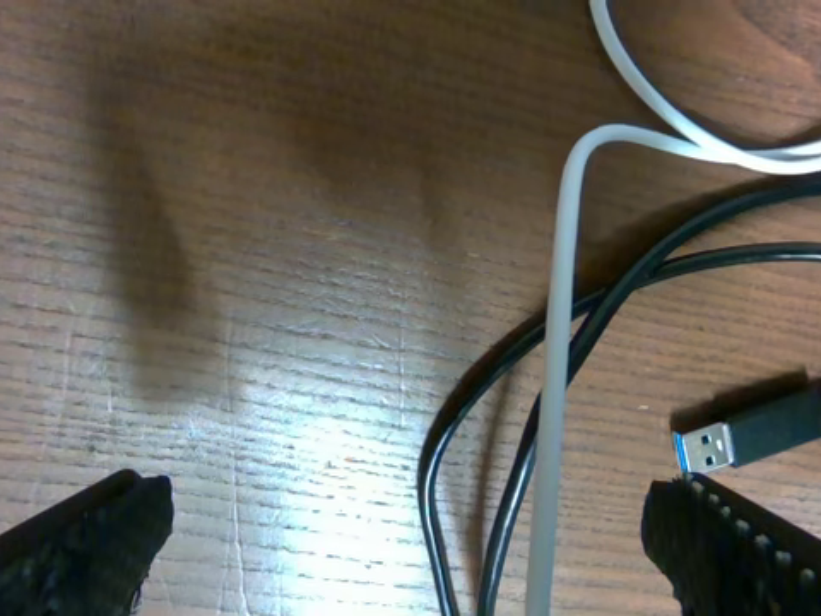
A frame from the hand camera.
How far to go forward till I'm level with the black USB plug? 0.044 m
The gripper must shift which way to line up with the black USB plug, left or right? Right
